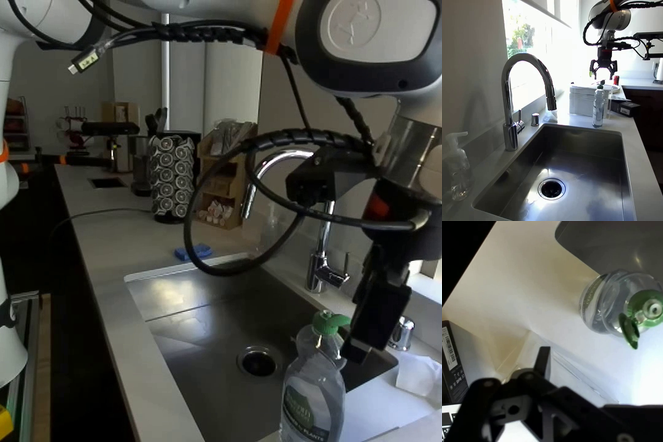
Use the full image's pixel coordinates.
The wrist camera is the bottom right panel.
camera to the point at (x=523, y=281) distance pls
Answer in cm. ~38.1 cm.
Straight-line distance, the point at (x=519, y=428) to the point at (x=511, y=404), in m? ~0.360 m.
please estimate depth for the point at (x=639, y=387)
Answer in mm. ~422 mm.
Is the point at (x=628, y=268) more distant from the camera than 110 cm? No.
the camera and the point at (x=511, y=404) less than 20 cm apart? Yes.
